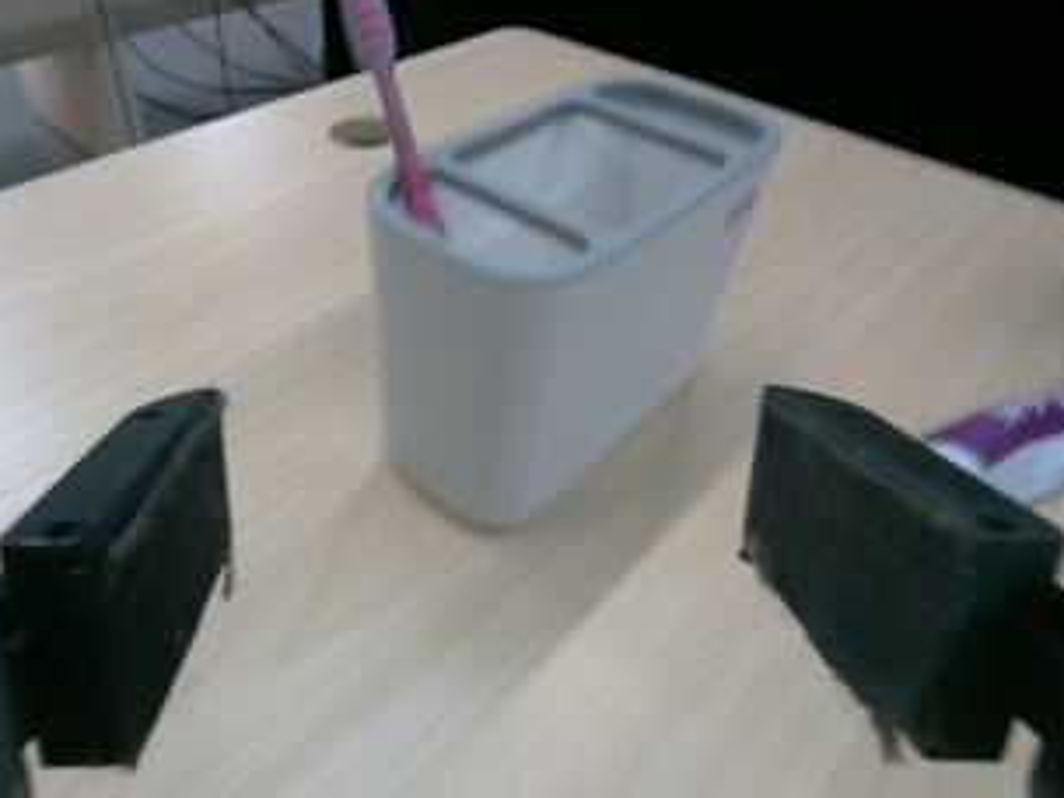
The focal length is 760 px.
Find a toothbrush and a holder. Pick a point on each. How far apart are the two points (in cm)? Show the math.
Toothbrush: at (379, 78), depth: about 21.5 cm
Holder: at (565, 362), depth: about 22.1 cm
Difference across the image: about 9.6 cm
Depth difference = 22.1 - 21.5 = 0.6 cm
Total distance = sqrt(difference across the image^2 + depth difference^2) = sqrt(9.6^2 + 0.6^2) = 9.6 cm
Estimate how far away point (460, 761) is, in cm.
21.4
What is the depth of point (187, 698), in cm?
22.3
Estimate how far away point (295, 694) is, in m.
0.225
